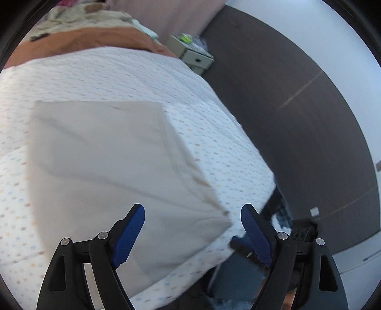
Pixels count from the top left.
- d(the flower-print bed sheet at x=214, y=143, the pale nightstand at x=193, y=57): 126 cm
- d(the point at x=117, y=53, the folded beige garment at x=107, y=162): 54 cm
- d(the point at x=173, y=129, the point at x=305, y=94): 125 cm
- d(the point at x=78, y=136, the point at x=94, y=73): 28 cm
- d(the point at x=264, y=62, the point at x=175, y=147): 135 cm
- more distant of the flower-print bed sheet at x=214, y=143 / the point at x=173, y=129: the flower-print bed sheet at x=214, y=143
